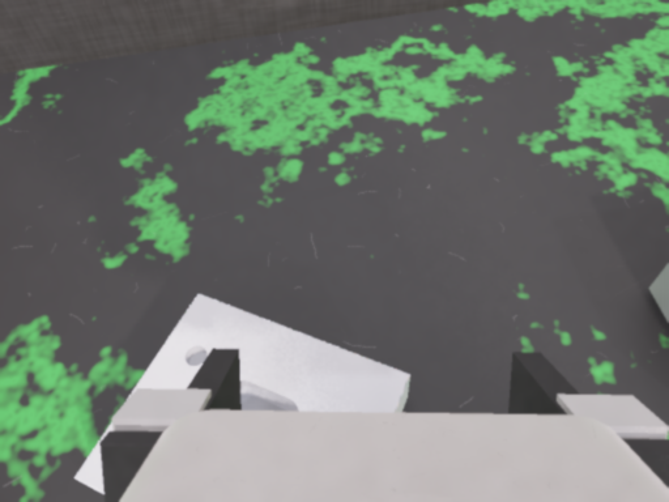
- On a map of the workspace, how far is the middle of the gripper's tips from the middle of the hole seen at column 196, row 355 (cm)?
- 7.6 cm
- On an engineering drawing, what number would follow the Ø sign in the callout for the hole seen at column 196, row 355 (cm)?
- 0.9 cm
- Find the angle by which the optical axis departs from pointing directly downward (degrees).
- 36 degrees
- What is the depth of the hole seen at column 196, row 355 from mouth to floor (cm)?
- 0.6 cm
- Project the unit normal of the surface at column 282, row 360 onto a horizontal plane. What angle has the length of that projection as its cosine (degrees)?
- 90 degrees
